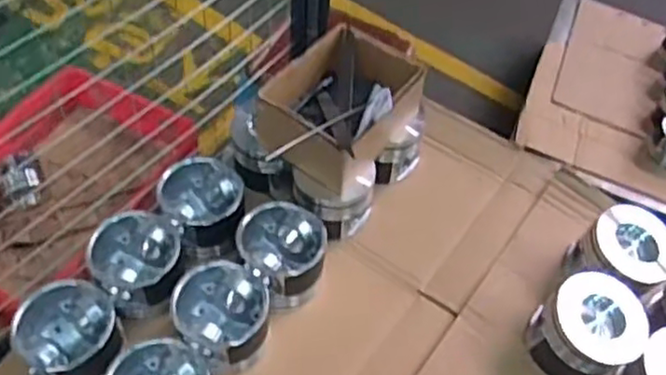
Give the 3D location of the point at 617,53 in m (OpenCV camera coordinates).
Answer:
(0.846, -0.397, 2.033)

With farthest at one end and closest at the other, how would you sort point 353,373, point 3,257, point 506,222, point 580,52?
point 580,52
point 3,257
point 506,222
point 353,373

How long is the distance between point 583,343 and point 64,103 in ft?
4.74

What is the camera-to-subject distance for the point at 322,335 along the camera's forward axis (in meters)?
0.89

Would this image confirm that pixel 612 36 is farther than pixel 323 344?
Yes

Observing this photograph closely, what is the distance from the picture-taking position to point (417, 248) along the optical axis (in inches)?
39.14

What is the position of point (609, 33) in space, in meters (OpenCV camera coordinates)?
(0.831, -0.464, 2.057)

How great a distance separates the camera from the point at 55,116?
1751 mm

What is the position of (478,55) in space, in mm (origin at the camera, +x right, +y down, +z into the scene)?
(595, -542, 2811)

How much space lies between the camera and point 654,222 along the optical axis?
93.0 centimetres

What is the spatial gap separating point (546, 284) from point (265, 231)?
39.1 cm

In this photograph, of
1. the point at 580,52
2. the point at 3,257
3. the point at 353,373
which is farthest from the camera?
the point at 580,52

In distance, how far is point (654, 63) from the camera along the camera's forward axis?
1.95 meters

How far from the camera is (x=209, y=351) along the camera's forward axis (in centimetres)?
79.3

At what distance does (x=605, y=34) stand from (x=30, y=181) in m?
1.66

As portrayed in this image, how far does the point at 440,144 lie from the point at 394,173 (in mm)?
113

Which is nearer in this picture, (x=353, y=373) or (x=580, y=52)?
(x=353, y=373)

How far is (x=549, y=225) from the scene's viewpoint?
1.01 metres

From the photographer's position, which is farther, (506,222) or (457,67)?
(457,67)

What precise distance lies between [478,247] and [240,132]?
384 millimetres

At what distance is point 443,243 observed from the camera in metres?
1.00

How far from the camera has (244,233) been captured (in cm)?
90.9

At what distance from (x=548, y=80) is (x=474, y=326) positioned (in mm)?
1158
